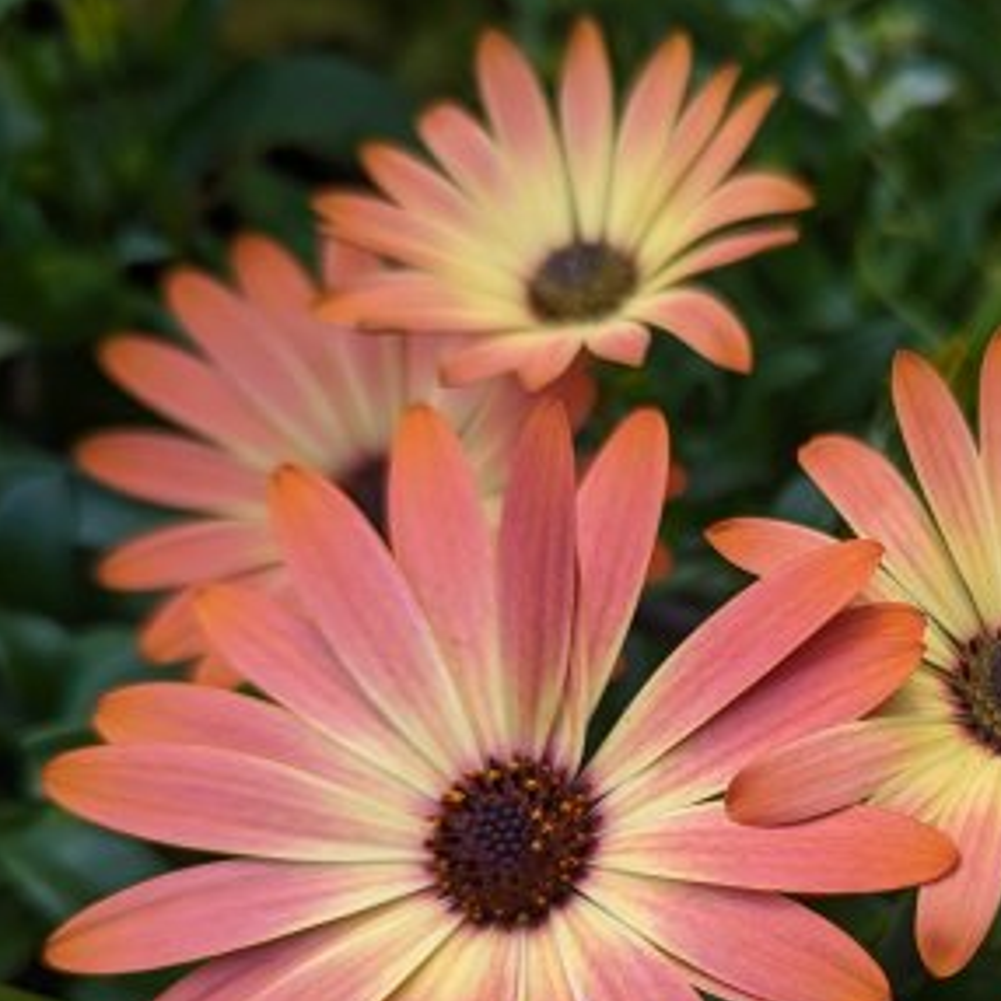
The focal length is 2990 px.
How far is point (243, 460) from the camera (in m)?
0.286
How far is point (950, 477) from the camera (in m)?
0.224
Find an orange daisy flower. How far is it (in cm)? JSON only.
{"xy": [477, 848], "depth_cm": 22.5}
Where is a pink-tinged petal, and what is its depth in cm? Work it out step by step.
Position in the image: (229, 803)
Edge pixels: (43, 771), (425, 838)
Span in the image = sqrt((425 - 43)**2 + (838 - 771)**2) = 388 px
Real span ~ 2.8 cm
Depth = focal length * real span / span in the image = 2990 * 2.8 / 388 = 21.6 cm
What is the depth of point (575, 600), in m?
0.223
